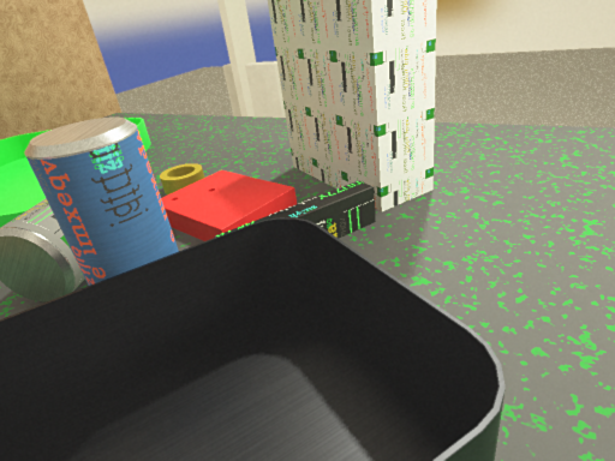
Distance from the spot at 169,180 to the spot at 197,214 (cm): 11 cm
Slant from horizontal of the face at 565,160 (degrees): 0°
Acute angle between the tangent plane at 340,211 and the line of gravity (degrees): 0°
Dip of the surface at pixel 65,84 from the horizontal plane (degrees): 90°
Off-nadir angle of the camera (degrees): 60°
